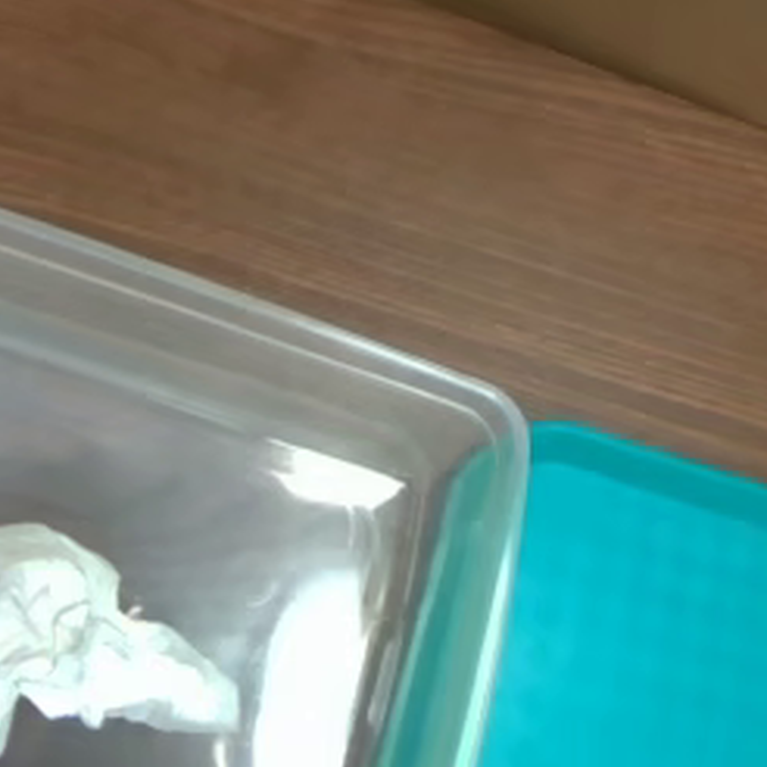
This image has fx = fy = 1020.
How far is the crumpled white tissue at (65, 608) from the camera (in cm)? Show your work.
Physical span ≈ 5.9 cm
Endpoints: (55, 532), (80, 720)
Apparent span = √((80 - 55)² + (720 - 532)²) = 190 px
Depth = focal length · physical span / apparent span = 1020 · 5.9 / 190 = 31.7 cm
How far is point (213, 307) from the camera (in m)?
0.318
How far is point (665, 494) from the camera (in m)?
0.437
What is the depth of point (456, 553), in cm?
35.2
